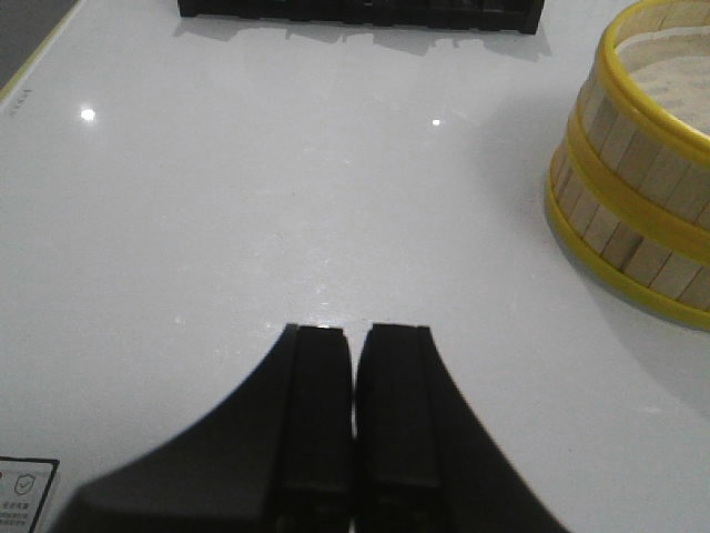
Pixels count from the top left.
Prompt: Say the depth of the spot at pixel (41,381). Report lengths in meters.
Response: 0.33 m.

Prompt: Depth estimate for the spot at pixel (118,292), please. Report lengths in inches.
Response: 15 in.

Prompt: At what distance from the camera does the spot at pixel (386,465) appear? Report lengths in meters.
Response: 0.07 m.

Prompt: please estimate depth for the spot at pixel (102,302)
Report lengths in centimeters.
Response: 36 cm.

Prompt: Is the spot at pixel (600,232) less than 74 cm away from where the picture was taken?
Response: Yes.

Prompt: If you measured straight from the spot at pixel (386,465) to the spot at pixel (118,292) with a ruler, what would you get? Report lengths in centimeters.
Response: 34 cm.

